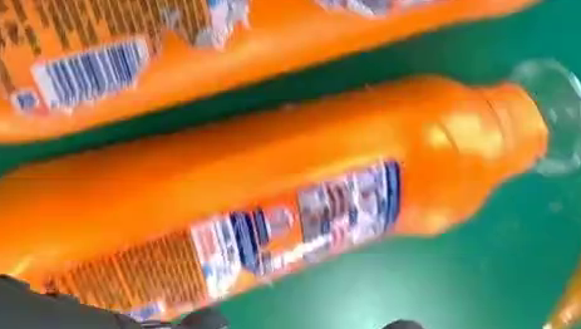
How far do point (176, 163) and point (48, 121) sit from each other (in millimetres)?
67

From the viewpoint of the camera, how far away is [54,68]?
6.12 inches

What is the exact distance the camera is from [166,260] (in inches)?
8.80

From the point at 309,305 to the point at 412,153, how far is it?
8.02 inches

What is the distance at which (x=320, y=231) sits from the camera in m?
0.250

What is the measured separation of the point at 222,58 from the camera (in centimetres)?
17.6

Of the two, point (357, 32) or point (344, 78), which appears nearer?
point (357, 32)

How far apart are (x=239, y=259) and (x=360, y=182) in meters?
0.065

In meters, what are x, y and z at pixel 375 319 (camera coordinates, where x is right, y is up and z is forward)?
(0.074, -0.135, 0.461)

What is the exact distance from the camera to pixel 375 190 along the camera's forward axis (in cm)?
25.2

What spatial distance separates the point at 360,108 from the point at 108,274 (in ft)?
0.438

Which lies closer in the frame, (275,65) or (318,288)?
(275,65)

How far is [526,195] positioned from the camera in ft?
1.368

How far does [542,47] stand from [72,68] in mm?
273

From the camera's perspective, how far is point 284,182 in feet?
0.770

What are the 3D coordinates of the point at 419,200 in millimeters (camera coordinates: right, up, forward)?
(62, -18, 262)

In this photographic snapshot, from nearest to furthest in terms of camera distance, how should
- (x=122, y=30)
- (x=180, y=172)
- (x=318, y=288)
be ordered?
(x=122, y=30) → (x=180, y=172) → (x=318, y=288)

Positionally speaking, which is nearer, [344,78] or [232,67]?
[232,67]

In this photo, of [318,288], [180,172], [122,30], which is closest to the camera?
[122,30]

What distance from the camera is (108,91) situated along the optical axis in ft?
0.544

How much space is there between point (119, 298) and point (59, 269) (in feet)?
0.093

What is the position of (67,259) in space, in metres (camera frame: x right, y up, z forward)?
(-0.087, -0.037, 0.209)

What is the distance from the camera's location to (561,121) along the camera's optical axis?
11.38 inches
